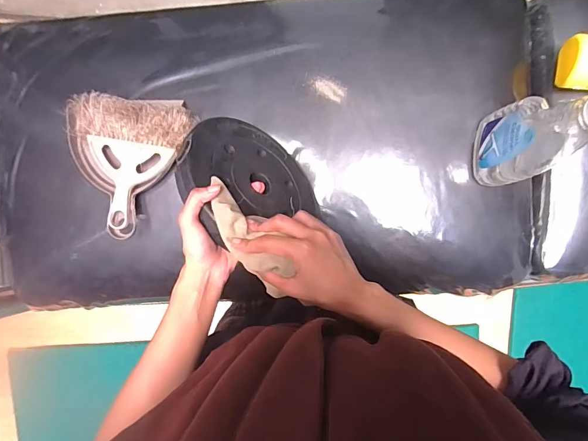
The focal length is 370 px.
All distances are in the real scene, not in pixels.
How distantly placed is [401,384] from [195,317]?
251 millimetres

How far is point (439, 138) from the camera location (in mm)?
506

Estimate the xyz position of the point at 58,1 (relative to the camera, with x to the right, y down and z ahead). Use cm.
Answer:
(-68.0, -63.0, 123.1)

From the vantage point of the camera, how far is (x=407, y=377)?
193 millimetres

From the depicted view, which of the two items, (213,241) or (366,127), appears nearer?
(213,241)

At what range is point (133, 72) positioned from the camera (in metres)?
0.59

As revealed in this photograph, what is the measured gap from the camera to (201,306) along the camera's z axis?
1.282 ft

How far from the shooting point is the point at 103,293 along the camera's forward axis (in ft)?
2.05

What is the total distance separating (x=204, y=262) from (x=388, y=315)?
19.6 cm

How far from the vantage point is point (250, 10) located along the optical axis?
586mm

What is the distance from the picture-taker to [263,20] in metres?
0.57

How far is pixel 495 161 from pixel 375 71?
0.20 metres

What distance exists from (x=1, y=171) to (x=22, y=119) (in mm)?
88

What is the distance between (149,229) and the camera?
1.952ft

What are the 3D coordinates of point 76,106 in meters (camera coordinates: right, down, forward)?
(-0.294, -0.151, 0.557)

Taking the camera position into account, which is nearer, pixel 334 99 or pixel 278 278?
pixel 278 278

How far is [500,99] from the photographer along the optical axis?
0.51 meters

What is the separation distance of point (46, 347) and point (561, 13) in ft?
5.25

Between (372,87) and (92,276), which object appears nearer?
(372,87)

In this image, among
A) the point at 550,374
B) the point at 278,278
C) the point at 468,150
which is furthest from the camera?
the point at 468,150

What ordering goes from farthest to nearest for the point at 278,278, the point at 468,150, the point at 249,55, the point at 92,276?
the point at 92,276
the point at 249,55
the point at 468,150
the point at 278,278

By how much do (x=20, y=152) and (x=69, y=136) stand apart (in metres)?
0.11

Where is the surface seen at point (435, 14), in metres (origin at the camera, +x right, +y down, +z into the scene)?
(0.198, -0.279, 0.531)
